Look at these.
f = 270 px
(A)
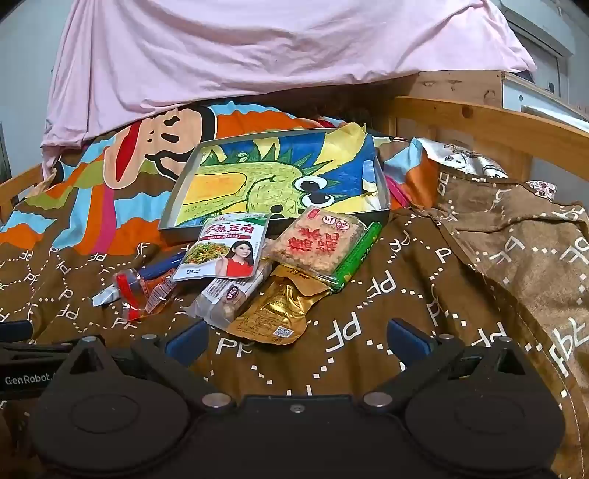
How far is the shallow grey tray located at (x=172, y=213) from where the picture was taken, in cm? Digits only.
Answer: 44.0
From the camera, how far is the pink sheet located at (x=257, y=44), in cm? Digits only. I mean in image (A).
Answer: 54.3
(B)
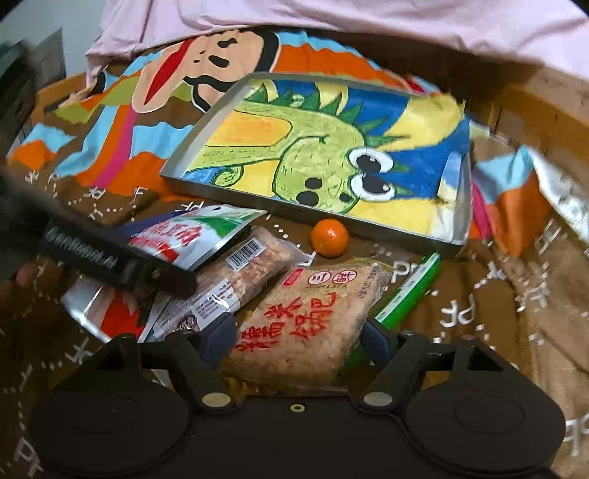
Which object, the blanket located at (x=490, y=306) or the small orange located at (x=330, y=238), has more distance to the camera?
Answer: small orange
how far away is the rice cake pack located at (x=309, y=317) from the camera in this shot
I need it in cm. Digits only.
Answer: 13.3
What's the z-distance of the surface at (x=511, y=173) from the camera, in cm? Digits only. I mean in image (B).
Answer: 23.1
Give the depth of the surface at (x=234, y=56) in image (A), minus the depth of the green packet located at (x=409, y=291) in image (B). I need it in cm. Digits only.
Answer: 36.9
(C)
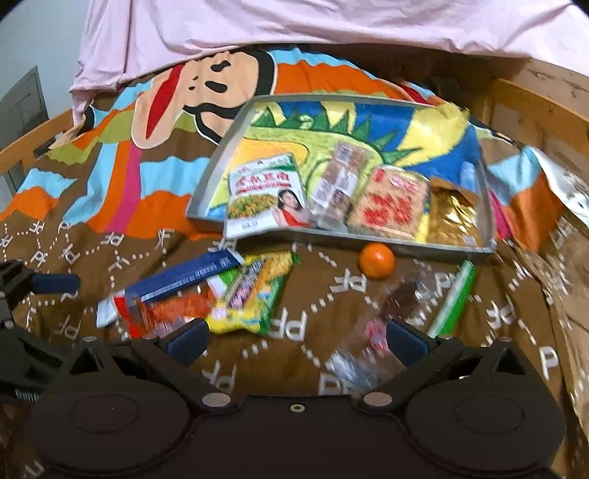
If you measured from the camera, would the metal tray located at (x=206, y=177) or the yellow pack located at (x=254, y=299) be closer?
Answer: yellow pack
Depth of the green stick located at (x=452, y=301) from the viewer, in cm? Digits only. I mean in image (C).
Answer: 20.7
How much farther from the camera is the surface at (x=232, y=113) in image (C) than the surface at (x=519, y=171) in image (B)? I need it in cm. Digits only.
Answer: 19.8
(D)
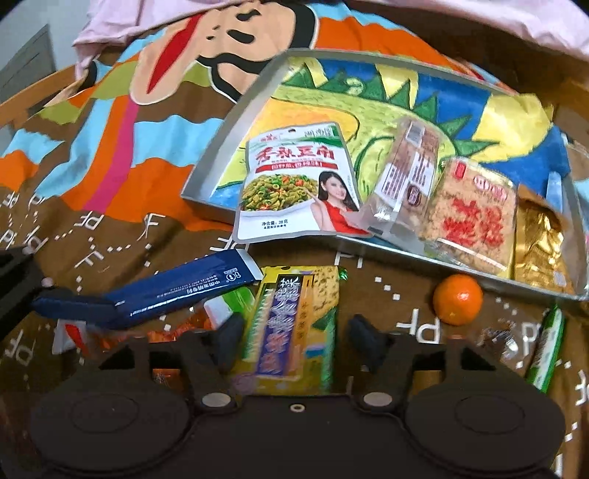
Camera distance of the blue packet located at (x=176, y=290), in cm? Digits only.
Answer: 17.9
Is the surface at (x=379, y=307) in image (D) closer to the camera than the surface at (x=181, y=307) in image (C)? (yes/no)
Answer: Yes
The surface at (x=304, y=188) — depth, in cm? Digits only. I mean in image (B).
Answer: 30.6
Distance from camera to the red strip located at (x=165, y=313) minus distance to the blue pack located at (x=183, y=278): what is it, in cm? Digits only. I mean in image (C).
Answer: -4.3
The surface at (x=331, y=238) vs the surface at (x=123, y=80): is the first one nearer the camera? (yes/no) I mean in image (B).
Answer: Yes
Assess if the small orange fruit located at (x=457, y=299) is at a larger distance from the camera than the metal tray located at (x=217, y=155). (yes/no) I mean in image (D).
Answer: No
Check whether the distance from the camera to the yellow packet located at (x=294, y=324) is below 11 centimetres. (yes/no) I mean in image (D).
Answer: No
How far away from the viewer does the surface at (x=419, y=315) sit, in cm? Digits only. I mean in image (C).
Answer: 21.4
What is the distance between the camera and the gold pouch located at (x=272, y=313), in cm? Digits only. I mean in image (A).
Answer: 24.3
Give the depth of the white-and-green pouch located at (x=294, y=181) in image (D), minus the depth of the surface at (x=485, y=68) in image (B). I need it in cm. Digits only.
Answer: -19.3
